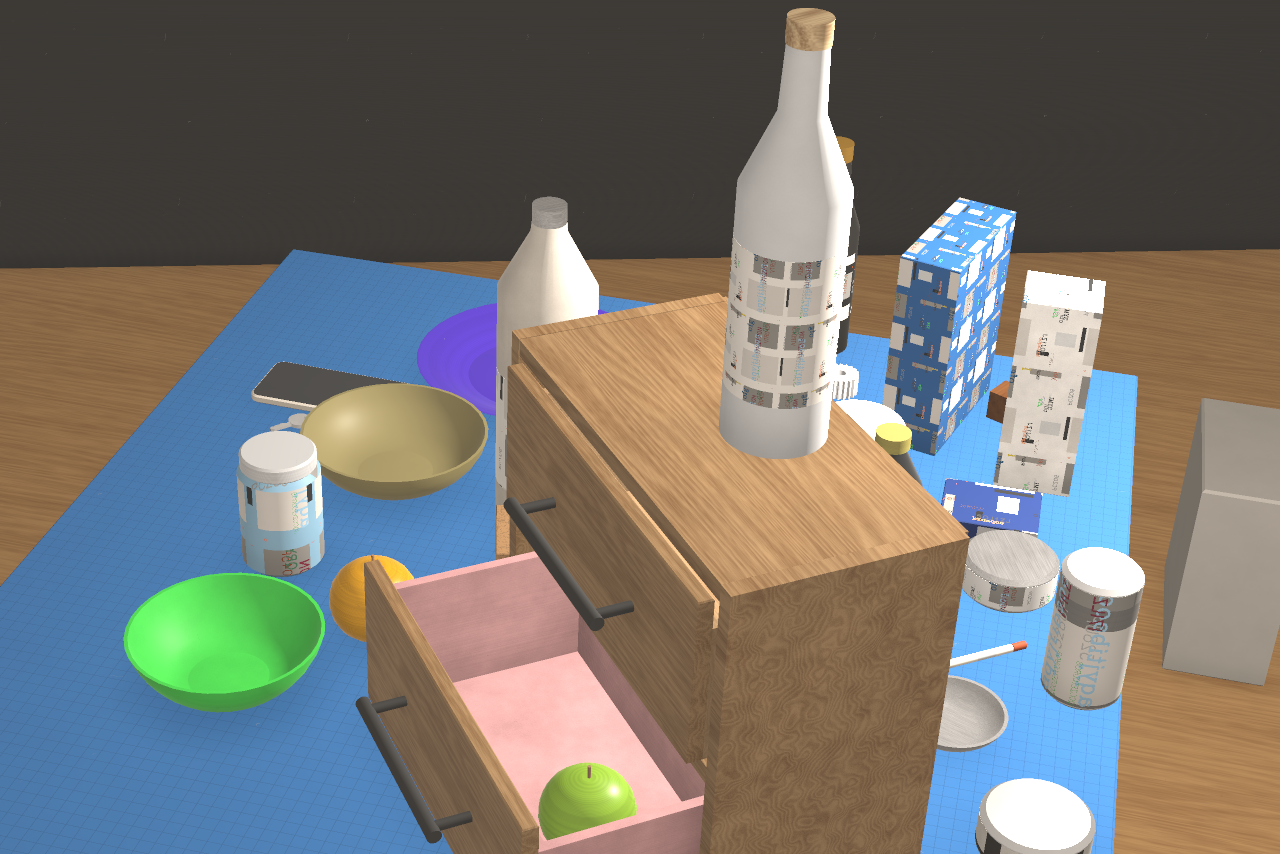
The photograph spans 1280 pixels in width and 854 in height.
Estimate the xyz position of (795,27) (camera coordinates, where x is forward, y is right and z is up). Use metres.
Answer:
(1.244, 0.096, 0.246)

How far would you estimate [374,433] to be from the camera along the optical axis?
6.381 feet

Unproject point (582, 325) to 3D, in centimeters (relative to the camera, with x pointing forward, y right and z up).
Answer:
(152.5, -4.3, 7.6)

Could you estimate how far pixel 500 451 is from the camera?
1.807 metres

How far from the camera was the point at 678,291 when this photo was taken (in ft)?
13.731

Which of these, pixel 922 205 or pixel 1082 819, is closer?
pixel 1082 819

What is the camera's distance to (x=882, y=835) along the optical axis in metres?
1.421

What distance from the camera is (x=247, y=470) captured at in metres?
1.709

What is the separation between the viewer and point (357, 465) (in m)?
1.909

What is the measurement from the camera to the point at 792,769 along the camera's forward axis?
52.94 inches

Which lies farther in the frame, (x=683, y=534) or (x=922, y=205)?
(x=922, y=205)

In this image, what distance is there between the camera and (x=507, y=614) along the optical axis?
1610mm

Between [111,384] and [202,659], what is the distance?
222.5 centimetres

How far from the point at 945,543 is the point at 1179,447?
8.447 ft

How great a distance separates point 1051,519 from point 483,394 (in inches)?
22.51

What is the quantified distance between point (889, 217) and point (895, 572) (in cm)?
310.0

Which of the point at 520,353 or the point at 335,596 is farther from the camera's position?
the point at 335,596
